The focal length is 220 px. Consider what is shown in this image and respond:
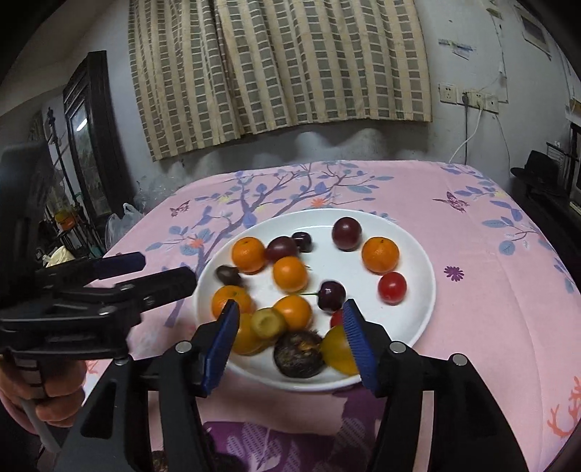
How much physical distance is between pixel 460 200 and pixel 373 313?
0.31 meters

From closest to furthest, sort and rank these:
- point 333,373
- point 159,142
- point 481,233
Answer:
point 333,373 < point 481,233 < point 159,142

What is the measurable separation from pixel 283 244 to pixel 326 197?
183 millimetres

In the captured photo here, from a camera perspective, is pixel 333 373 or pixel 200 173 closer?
pixel 333 373

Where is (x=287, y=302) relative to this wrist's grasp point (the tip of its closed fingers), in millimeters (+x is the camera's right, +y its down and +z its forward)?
(-5, 11, 58)

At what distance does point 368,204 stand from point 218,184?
40.8 centimetres

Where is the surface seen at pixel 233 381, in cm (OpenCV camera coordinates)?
(-5.2, 11.9, 16.9)

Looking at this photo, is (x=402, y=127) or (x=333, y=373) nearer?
(x=333, y=373)

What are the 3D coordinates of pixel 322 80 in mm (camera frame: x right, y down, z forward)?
(118, -637, 671)

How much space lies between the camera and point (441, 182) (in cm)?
39.5

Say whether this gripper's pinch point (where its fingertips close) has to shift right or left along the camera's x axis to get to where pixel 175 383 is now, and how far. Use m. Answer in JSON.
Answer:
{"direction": "left", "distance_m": 0.039}

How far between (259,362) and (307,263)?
14.1 cm

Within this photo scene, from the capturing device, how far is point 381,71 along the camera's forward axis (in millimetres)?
552

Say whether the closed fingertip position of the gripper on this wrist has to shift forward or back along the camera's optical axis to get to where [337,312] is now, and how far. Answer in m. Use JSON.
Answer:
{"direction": "forward", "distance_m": 0.049}

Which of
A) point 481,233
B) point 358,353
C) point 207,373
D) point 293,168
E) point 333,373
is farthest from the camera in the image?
point 293,168

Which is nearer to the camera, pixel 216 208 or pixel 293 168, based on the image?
pixel 216 208

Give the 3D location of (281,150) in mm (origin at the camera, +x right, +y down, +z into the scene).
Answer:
(-48, -451, 968)

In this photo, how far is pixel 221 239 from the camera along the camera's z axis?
363mm

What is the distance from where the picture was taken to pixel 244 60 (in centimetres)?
61.1

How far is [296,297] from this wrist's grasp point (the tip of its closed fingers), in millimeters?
62

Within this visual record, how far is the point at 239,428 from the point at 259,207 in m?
0.37

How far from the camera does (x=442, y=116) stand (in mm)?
683

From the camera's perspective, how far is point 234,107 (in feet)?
2.44

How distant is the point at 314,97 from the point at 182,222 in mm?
670

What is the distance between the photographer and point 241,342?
16.7 centimetres

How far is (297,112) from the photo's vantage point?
82.5 cm

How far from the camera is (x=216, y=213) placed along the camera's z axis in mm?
445
